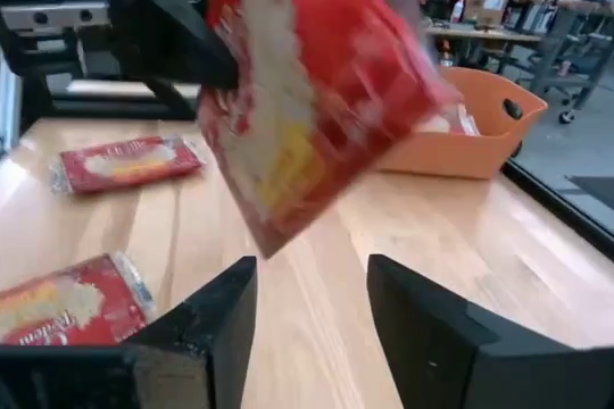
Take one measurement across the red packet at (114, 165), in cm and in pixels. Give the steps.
Physical size ≈ 16.7 cm
Endpoints: (54, 176), (193, 152)
Apparent size = √((193 - 54)² + (176 - 152)²) = 141 px
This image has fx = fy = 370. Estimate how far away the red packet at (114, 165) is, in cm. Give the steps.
Distance = focal length · physical size / apparent size = 370 · 16.7 / 141 = 43.8 cm
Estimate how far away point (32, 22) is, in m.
0.175
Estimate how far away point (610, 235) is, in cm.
42.8
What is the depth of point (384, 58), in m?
0.109
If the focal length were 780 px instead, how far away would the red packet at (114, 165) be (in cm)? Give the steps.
Distance = focal length · physical size / apparent size = 780 · 16.7 / 141 = 92.4 cm
